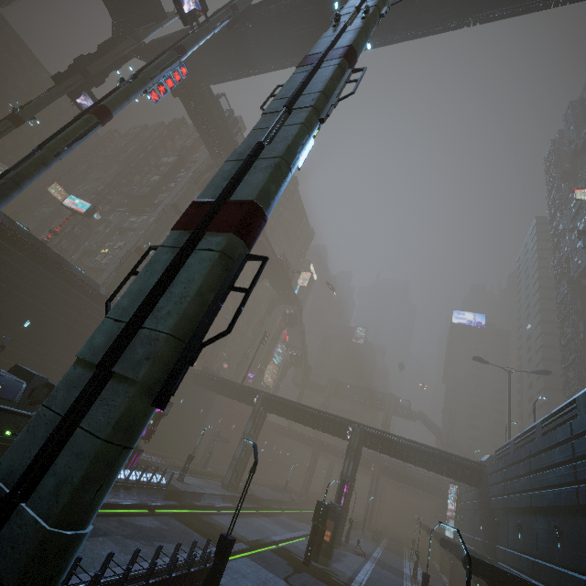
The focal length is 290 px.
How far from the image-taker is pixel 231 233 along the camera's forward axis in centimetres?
648

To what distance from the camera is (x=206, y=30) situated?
78.4 ft

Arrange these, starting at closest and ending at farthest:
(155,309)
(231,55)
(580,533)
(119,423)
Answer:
1. (119,423)
2. (155,309)
3. (580,533)
4. (231,55)

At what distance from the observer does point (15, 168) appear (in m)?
15.6

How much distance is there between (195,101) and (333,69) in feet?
123

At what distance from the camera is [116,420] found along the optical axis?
4.61 m

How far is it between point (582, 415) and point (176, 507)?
2730cm

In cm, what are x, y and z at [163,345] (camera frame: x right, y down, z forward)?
(-229, 93, 518)

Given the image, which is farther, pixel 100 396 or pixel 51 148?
pixel 51 148

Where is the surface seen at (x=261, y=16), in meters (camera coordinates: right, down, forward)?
(-3.21, -28.17, 29.80)

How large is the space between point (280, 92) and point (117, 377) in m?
10.6

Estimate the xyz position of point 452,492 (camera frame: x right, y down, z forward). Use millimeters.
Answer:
(25664, 31988, 47062)

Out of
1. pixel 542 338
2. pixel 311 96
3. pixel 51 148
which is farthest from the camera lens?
pixel 542 338

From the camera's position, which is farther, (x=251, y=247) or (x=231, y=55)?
(x=231, y=55)

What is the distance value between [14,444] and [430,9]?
123 feet

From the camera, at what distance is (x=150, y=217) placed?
4856 centimetres

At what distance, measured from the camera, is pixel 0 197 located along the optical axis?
14.3 m

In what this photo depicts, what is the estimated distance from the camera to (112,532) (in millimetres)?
16188

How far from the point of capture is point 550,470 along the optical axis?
50.9 feet

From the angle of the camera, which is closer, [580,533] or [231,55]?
[580,533]

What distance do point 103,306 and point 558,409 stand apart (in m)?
40.3

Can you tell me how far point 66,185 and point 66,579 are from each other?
79570 mm

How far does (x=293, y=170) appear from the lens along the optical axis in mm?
8203
